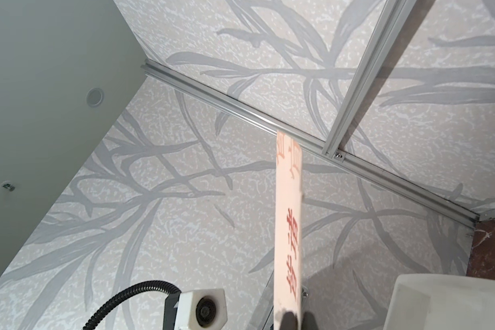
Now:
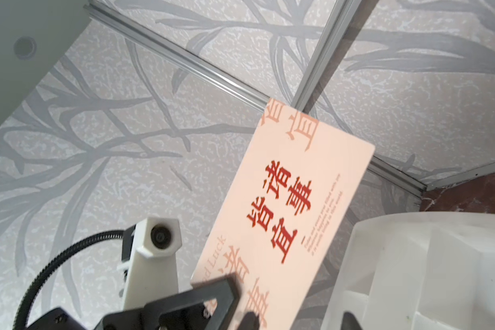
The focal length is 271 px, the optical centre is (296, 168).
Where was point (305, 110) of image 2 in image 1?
[341, 144]
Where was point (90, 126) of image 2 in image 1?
[145, 170]
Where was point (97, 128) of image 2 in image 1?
[151, 172]
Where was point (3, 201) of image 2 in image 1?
[76, 242]
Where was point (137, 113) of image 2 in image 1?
[185, 156]
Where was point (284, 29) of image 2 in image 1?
[316, 72]
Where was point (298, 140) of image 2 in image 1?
moved
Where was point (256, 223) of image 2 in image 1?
moved
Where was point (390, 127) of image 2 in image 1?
[432, 157]
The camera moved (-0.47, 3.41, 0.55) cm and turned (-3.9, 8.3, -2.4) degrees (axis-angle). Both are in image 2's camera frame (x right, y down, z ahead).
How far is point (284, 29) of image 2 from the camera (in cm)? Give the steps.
Same point in image 1: (316, 72)
Lens distortion: small, but non-square pixels can throw off triangulation
Depth ≈ 49.2 cm
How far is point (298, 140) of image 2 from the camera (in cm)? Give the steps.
Same point in image 1: it moved, so can't triangulate
Depth ≈ 16.4 cm
